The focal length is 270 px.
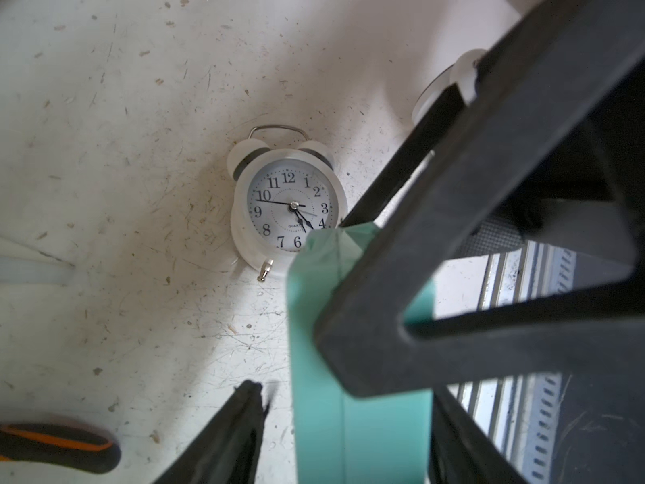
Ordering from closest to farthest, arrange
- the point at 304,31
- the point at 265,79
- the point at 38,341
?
the point at 38,341, the point at 265,79, the point at 304,31

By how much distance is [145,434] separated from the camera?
18.5 cm

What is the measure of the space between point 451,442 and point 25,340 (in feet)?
0.792

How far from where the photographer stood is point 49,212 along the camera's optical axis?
193 mm

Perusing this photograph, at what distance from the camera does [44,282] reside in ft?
0.611

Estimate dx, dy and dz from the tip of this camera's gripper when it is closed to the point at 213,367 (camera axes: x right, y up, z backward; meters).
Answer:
(-0.085, -0.034, -0.107)

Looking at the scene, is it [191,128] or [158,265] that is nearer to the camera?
[158,265]

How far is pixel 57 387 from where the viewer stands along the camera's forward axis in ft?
0.588

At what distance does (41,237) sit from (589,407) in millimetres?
527

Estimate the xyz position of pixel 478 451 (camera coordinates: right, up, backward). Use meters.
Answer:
(0.037, -0.046, -0.060)

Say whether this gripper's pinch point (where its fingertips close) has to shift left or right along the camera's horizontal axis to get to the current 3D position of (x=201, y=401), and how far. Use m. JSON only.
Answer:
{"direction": "left", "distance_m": 0.091}

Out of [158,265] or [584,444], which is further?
[584,444]

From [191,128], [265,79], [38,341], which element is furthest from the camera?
[265,79]

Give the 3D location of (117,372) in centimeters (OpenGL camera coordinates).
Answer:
(-13.3, -8.0, -18.7)

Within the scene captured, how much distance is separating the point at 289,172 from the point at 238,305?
0.103 metres

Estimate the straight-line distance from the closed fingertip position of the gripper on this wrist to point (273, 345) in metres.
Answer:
0.130

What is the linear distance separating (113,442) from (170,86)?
23.8 centimetres

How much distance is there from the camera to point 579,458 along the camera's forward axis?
26.8cm

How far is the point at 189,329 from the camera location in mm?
202

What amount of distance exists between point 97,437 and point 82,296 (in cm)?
8.1

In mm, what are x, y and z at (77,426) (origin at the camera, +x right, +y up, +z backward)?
(-150, -106, -178)

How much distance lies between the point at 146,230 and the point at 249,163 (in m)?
0.090

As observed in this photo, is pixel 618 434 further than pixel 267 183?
Yes

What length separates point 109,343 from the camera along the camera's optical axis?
189mm

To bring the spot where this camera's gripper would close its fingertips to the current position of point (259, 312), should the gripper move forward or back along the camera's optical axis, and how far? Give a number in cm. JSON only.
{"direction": "forward", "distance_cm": 12.1}

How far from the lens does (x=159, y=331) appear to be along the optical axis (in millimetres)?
197

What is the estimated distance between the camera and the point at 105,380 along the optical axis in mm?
185
